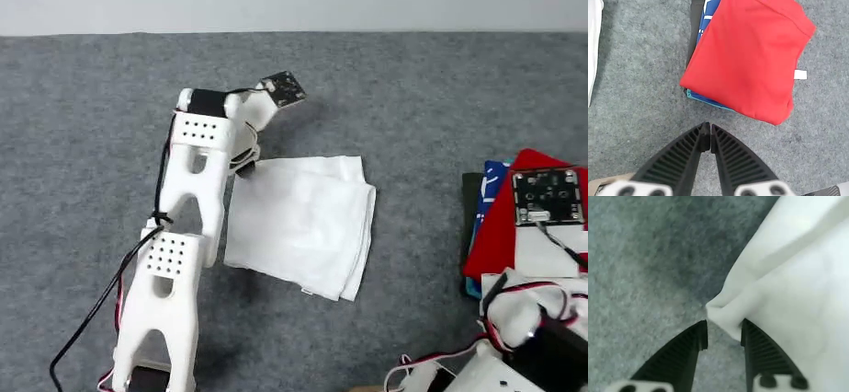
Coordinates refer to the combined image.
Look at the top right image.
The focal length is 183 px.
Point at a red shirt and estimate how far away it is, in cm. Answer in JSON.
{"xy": [751, 61], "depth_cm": 24.3}
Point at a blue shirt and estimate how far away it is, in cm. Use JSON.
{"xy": [707, 22], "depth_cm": 25.5}
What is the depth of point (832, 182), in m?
0.36
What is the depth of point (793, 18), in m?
0.25
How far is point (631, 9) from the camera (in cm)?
26.2
